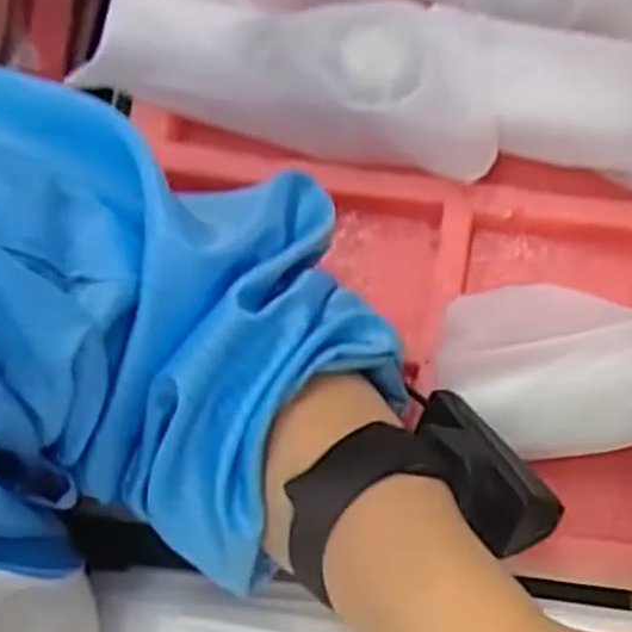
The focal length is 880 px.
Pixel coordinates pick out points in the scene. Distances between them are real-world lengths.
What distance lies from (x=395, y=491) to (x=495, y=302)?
0.396 ft

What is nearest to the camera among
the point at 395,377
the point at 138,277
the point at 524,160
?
the point at 138,277

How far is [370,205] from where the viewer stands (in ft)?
1.436

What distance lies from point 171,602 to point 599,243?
10.19 inches

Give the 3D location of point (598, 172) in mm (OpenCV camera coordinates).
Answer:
(134, -68, 405)

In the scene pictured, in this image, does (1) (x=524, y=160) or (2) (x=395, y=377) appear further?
(1) (x=524, y=160)

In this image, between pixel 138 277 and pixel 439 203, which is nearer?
pixel 138 277

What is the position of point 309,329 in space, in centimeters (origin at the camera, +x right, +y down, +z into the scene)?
(-0.1, 0.5, 32.1)

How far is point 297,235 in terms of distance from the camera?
1.111ft

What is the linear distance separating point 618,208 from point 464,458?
0.553 ft

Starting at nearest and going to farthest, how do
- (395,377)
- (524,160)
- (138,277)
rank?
(138,277) < (395,377) < (524,160)

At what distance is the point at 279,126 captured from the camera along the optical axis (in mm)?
436

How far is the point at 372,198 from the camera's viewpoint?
1.427ft

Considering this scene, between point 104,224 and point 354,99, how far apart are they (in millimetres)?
147

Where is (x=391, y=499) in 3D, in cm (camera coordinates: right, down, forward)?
(2.6, 6.1, 28.8)

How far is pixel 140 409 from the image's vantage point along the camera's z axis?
12.26 inches

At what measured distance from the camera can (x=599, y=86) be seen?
1.299 feet

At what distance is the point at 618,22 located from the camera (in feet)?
1.372

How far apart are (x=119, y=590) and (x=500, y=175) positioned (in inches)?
10.16

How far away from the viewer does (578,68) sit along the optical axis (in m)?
0.400

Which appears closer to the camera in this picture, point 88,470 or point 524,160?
point 88,470

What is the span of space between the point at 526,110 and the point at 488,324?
106 mm

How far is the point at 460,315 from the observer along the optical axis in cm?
38.1
